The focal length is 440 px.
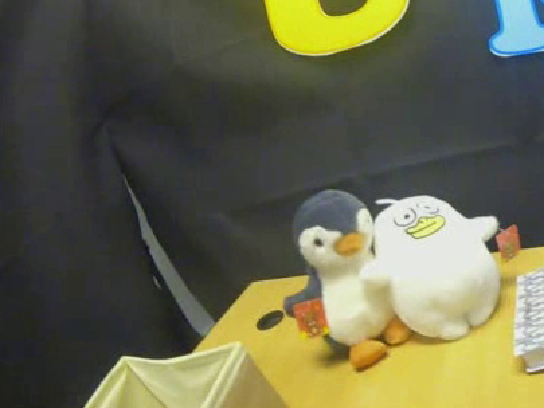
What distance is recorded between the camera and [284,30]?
2.758 ft

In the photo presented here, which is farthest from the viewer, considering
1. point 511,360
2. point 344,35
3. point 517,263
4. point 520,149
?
point 344,35

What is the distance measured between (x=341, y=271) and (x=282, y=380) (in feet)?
0.688

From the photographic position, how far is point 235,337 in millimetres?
772

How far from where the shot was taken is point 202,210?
1070mm

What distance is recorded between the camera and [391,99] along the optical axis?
0.785 m

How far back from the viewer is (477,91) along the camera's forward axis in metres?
0.702

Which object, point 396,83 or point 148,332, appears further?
point 148,332

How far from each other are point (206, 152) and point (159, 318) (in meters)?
0.477

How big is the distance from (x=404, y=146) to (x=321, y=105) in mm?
191

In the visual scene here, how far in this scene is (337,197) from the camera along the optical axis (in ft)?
1.756

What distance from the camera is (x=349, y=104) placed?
826mm

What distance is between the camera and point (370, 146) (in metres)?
0.832

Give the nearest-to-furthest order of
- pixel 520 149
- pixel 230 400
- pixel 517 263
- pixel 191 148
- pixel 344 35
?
pixel 230 400
pixel 517 263
pixel 520 149
pixel 344 35
pixel 191 148

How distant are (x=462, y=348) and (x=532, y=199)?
1.372 feet

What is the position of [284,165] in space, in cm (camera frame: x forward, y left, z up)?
(93.1, -2.2, 9.0)

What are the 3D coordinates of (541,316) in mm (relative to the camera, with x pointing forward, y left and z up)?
(383, -278, -134)

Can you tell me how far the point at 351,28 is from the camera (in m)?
0.781

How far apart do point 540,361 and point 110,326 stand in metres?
0.960

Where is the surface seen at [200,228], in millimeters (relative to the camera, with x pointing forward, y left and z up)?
(1093, 179, -61)

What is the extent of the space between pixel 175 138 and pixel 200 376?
74.0cm

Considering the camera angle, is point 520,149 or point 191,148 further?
point 191,148
